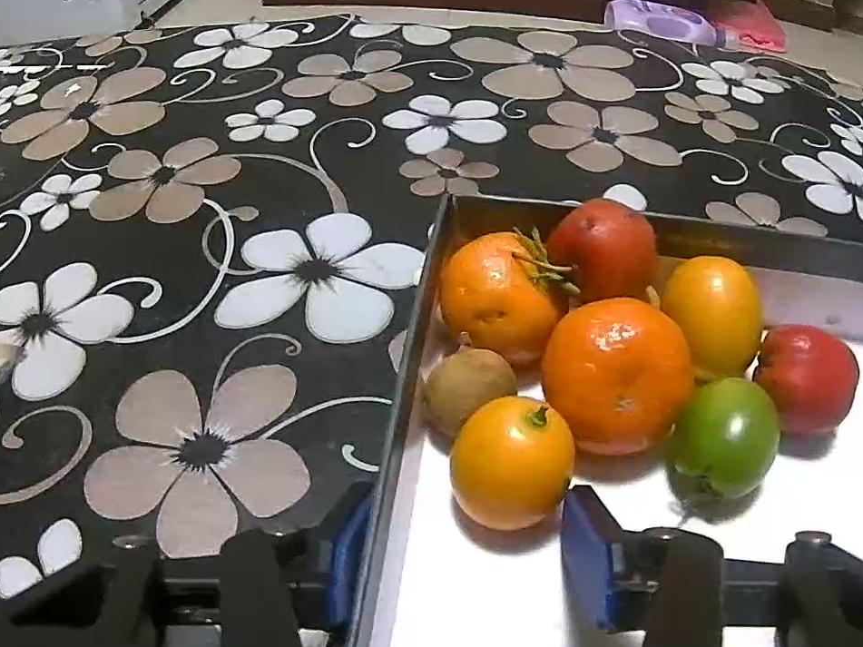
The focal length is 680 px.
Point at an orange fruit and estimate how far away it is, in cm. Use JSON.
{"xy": [618, 360], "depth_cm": 16.9}
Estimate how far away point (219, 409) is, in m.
0.198
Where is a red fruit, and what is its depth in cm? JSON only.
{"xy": [804, 368], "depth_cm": 17.9}
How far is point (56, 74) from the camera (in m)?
0.358
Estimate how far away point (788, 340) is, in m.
0.186
